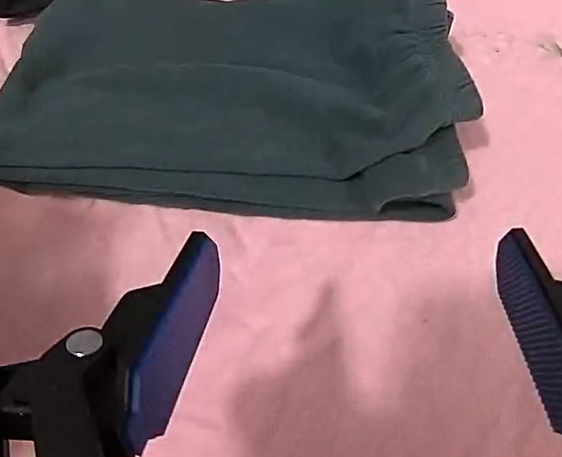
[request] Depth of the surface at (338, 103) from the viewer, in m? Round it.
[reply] About 0.24 m from the camera.
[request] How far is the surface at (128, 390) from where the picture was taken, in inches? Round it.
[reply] The surface at (128, 390) sits about 3 in away.
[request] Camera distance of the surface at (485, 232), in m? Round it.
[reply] 0.22 m or so.
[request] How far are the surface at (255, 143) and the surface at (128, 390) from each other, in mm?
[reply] Looks like 181 mm.
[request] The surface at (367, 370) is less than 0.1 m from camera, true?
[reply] Nope
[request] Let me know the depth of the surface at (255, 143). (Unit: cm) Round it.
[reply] Roughly 25 cm from the viewpoint.
